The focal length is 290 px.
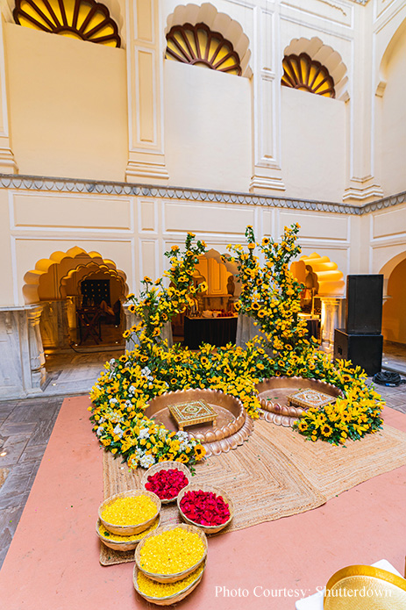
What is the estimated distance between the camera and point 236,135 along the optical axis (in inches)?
233

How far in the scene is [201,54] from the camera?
6051 mm

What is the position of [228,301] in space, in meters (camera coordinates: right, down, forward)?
(0.99, -0.14, 11.23)

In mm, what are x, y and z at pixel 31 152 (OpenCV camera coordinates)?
(-2876, -2553, 4832)

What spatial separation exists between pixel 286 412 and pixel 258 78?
6356 millimetres

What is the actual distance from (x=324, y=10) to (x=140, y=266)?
6981 millimetres

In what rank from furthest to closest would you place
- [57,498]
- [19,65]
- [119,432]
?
[19,65]
[119,432]
[57,498]

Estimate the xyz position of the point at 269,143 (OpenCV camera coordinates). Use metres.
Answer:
(1.39, -3.35, 6.00)

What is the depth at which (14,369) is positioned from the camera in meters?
4.75

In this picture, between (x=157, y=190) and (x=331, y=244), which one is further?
(x=331, y=244)

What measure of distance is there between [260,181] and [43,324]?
672 centimetres

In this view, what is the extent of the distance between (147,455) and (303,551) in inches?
58.1

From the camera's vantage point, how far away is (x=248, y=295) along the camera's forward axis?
4.86 meters

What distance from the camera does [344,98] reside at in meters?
6.68

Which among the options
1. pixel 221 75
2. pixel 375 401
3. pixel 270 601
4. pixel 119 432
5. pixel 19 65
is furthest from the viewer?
pixel 221 75

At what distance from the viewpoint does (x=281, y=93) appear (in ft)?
20.2

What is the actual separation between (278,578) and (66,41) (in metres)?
7.43

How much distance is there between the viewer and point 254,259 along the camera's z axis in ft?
15.9

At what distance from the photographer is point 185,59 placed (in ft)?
19.5

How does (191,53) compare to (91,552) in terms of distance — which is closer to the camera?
(91,552)

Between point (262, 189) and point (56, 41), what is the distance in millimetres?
4368

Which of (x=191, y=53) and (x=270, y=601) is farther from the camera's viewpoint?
(x=191, y=53)

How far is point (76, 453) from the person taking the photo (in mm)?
3039
